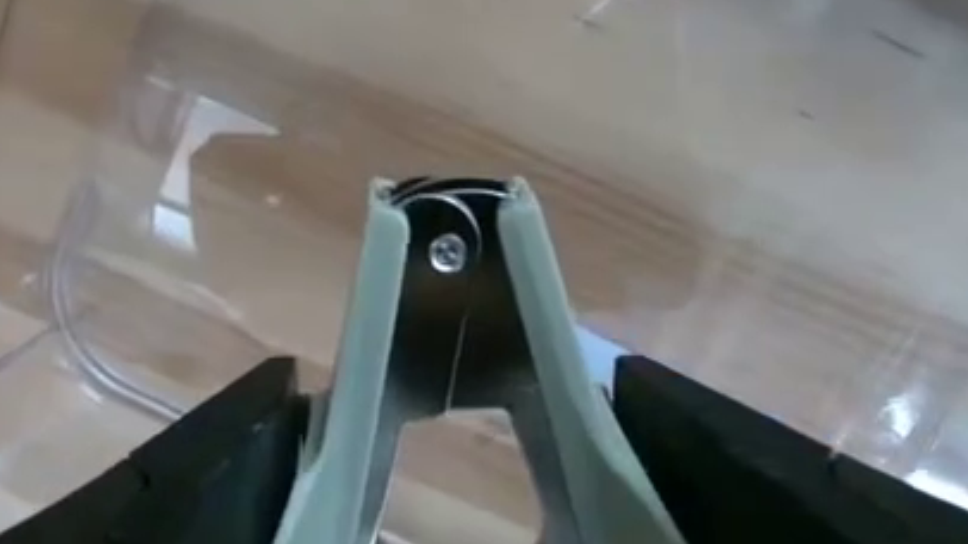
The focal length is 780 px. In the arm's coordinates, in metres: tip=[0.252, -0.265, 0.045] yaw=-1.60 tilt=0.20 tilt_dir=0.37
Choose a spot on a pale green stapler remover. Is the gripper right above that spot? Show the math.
Pale green stapler remover: pixel (449, 397)
Spot straight below the gripper: (465, 389)
Gap right in the picture ~ -0.002 m
Gap up in the picture ~ 0.003 m
Picture right, in the arm's axes = (cos(yaw), sin(yaw)) = (cos(-1.60), sin(-1.60)) = (-0.029, -1.000)
Picture up, in the arm's axes = (-sin(yaw), cos(yaw)) = (1.000, -0.029)
Move = gap right * picture right + gap up * picture up = -0.002 * (-0.029, -1.000) + 0.003 * (1.000, -0.029) = (0.003, 0.002) m
New position = tip + move = (0.252, -0.265) + (0.003, 0.002) = (0.255, -0.263) m
Length of the move = sqrt(0.003**2 + 0.002**2) = 0.004 m
Lined up (within 0.02 m)? 0.004 < 0.02, so yes
